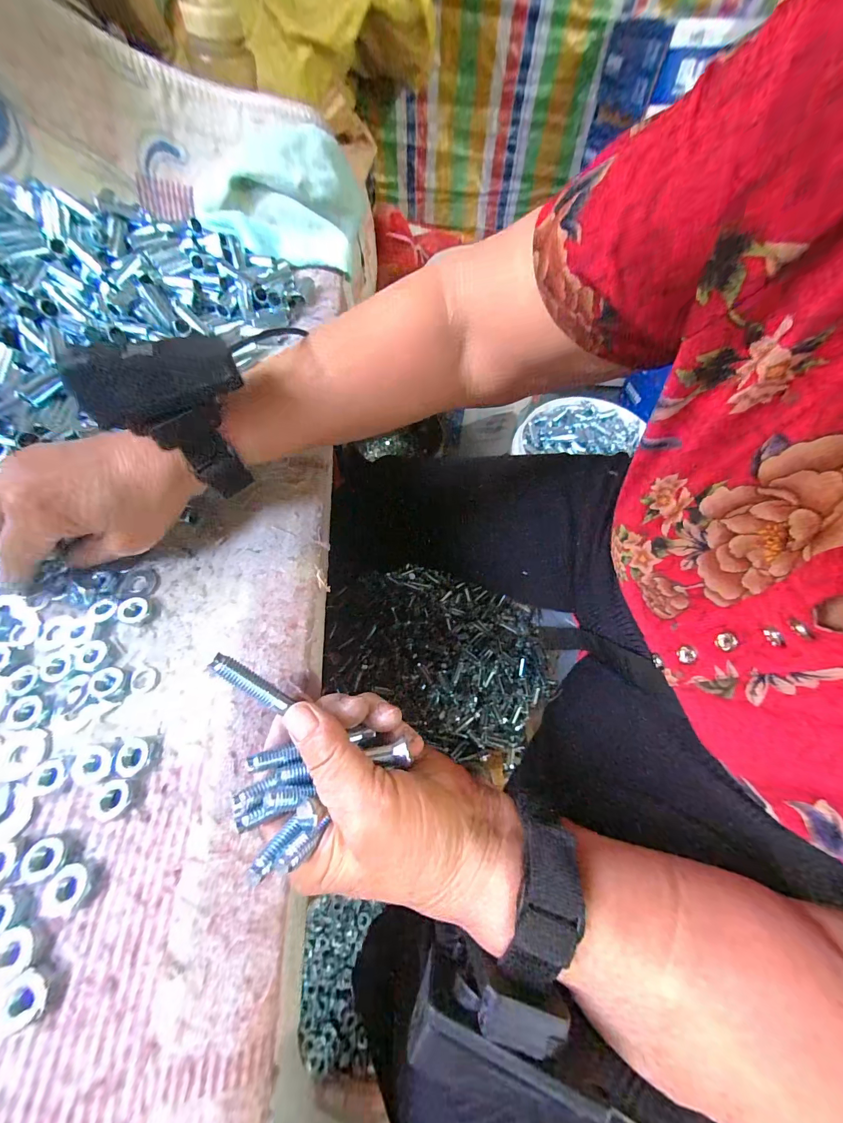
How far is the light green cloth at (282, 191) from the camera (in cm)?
41.8
